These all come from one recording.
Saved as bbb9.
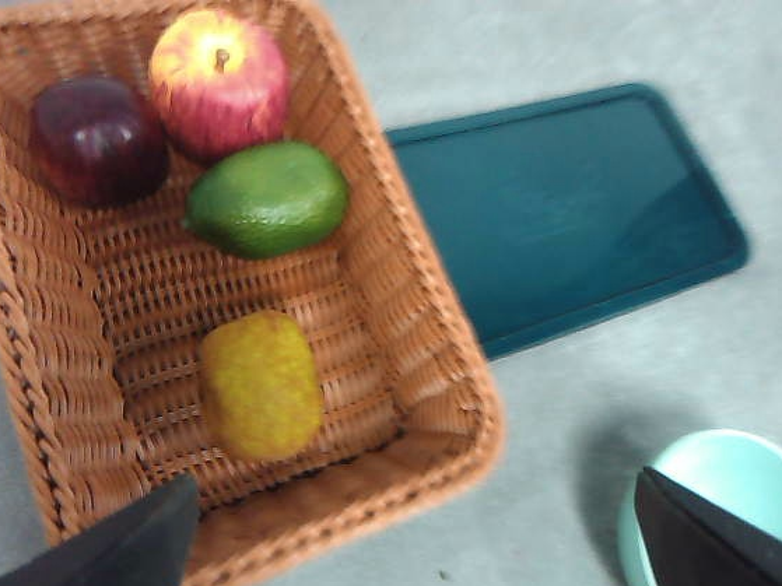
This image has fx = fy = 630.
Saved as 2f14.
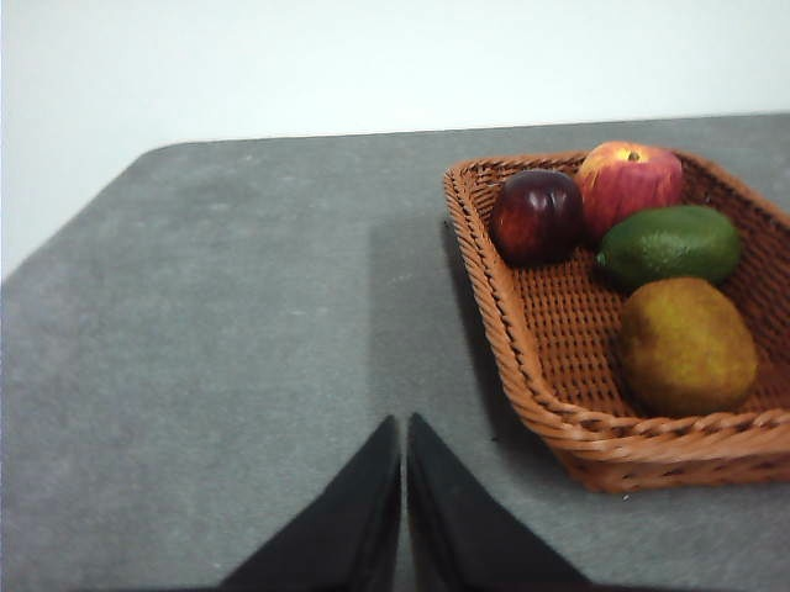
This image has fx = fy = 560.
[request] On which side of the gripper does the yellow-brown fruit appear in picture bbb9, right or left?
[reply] left
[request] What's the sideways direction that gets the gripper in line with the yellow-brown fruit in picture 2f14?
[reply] right
